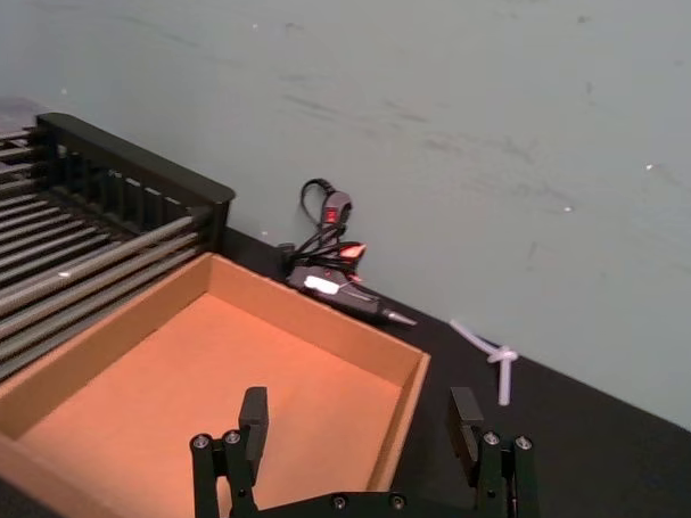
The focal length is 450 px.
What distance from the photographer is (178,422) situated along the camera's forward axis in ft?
0.916

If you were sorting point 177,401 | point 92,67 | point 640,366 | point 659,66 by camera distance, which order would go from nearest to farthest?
point 177,401 → point 659,66 → point 640,366 → point 92,67

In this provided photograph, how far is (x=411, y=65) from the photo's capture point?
1.216ft

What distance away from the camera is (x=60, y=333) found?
0.271 metres

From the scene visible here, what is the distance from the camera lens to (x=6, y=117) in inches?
19.28

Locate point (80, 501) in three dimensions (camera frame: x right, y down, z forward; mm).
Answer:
(-123, 113, 203)

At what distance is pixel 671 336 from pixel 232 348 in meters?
0.368

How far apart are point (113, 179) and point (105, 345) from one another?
0.190 metres

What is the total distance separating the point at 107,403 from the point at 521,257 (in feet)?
1.123

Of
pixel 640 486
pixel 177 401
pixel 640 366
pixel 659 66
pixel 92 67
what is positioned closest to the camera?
pixel 177 401

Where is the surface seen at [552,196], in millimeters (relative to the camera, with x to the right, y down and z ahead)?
(171, -52, 370)

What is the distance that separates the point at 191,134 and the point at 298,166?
132 mm

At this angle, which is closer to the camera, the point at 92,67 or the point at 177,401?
the point at 177,401

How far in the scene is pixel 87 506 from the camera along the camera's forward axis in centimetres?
20.3

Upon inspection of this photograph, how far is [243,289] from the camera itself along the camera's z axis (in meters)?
0.381

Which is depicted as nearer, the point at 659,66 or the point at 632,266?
the point at 659,66

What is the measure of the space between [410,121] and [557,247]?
0.167 metres

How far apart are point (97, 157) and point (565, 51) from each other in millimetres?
393

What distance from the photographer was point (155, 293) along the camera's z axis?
320 mm

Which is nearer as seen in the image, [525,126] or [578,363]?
[525,126]

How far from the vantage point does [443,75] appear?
36.5 cm

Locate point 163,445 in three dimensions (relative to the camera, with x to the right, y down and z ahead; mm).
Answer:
(-109, 111, 263)

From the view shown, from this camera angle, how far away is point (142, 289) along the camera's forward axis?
0.329m
